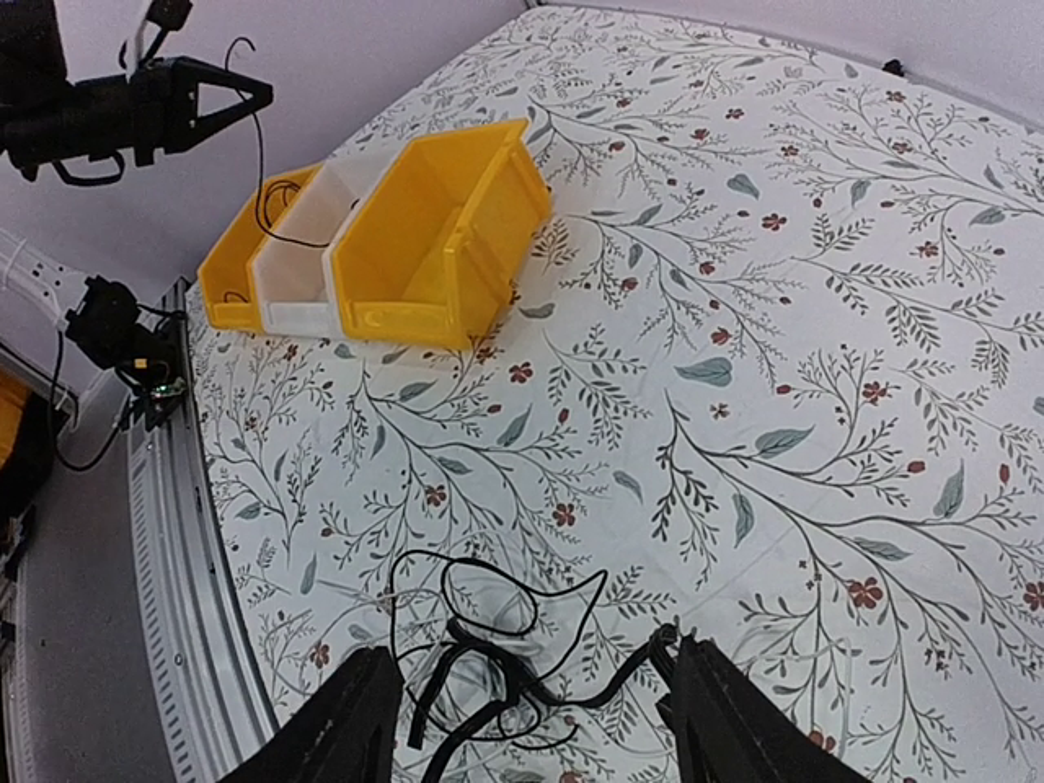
**Question:** Looking at the picture, what's the actual width of the yellow bin @ 426,261 in metres? A rough figure will do.
**Answer:** approximately 0.20 m

**Question:** How far off is the yellow bin @ 426,261 from whoever took this picture in metres? A rough figure will do.
**Answer:** approximately 0.47 m

